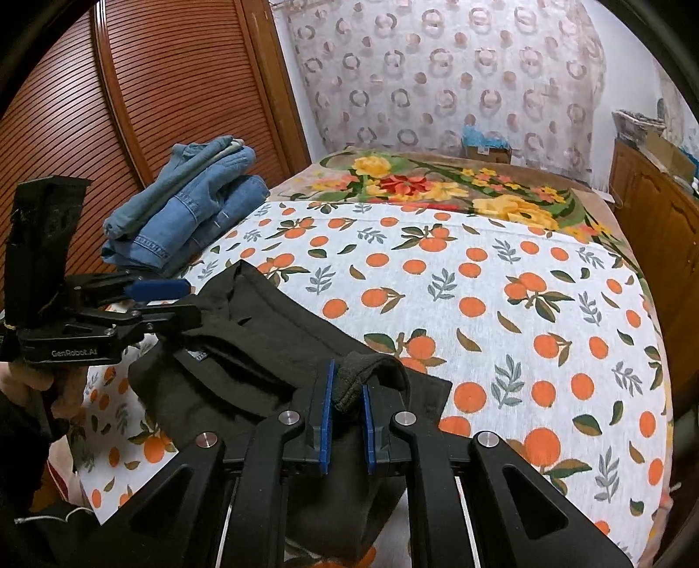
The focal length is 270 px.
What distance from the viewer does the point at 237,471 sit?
0.06m

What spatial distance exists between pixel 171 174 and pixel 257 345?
28.2cm

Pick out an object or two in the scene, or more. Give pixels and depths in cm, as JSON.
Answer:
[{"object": "orange-print bedspread", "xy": [503, 306], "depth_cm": 20.0}]

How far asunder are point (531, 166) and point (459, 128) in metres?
0.56

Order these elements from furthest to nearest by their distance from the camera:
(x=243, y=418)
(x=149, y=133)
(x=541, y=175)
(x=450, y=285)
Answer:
(x=541, y=175)
(x=149, y=133)
(x=450, y=285)
(x=243, y=418)

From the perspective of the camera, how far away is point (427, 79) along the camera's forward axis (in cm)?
132.8

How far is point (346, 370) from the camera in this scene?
0.366 ft

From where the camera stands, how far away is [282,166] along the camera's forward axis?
4.109 feet

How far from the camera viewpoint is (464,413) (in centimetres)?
14.9

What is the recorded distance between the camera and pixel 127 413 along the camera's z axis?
17.7 cm

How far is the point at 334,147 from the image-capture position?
2.06 meters

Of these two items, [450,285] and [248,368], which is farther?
[450,285]

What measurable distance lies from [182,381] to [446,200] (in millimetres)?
924

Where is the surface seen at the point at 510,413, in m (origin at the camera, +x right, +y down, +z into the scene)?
(0.104, 0.072, 0.141)

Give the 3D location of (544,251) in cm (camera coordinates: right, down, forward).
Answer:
(20.9, -5.2, 23.3)

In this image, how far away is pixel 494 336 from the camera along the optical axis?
18.4 cm

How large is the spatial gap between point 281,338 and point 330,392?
0.12 metres

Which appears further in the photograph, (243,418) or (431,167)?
(431,167)
